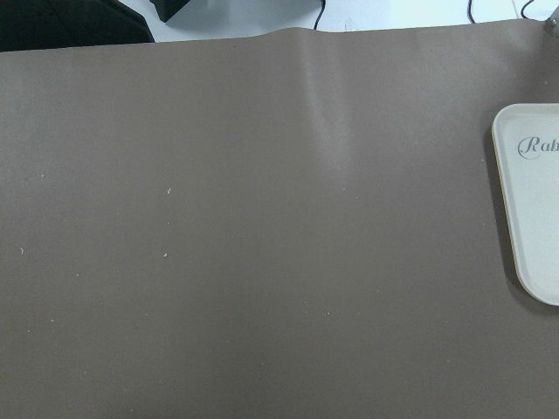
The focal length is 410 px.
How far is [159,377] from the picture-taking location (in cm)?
38.5

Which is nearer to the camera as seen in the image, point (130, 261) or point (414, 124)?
point (130, 261)

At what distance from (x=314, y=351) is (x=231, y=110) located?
281 mm

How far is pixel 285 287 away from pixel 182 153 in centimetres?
19.0

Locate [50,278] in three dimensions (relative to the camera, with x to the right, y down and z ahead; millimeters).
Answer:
(-237, 68, 418)

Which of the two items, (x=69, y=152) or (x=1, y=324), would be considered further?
(x=69, y=152)

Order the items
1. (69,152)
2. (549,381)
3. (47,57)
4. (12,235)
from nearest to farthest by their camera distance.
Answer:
(549,381) → (12,235) → (69,152) → (47,57)

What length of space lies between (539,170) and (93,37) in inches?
22.19

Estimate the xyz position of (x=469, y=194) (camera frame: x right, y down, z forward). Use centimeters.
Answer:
(20.2, -1.9, 43.3)

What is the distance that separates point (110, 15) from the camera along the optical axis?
494mm

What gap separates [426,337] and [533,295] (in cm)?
11.2

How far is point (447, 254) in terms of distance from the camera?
1.357 feet

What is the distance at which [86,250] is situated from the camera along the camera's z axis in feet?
1.400

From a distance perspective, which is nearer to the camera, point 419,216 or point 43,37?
point 419,216

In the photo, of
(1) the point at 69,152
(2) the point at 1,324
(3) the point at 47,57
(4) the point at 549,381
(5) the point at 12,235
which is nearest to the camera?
(4) the point at 549,381

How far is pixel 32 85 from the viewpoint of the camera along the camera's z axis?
495mm

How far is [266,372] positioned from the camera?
0.383m

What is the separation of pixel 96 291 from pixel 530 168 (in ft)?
1.561

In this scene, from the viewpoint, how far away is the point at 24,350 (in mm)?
396

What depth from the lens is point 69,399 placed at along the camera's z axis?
0.381 m

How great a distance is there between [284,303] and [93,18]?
41.7cm

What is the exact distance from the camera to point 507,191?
0.424 m

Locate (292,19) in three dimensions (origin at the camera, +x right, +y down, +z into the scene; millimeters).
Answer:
(19, -305, 644)
